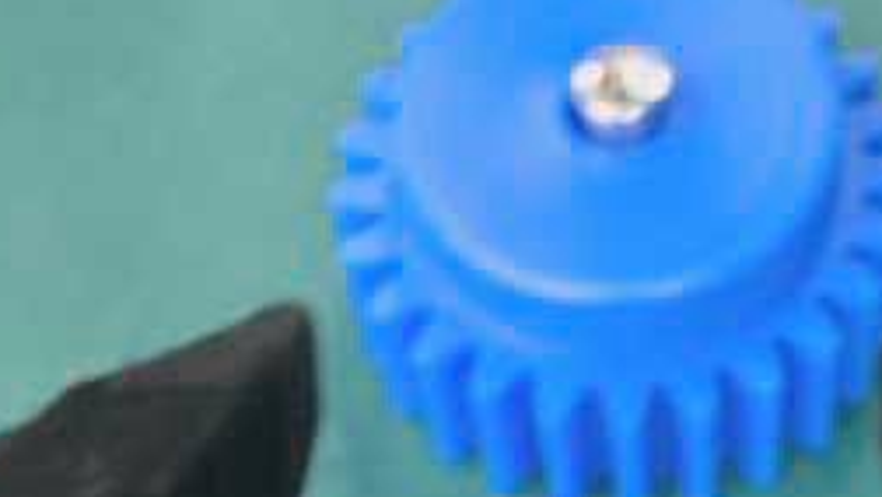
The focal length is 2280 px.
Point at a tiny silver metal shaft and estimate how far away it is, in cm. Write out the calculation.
Pixel: (621, 92)
Endpoints: (571, 96), (672, 85)
Apparent size = sqrt((672 - 571)**2 + (96 - 85)**2) = 102 px
Real size ~ 1.3 cm
Depth = focal length * real size / apparent size = 2280 * 1.3 / 102 = 29.1 cm
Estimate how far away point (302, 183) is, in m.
0.35
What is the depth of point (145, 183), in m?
0.35
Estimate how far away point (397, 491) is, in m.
0.32
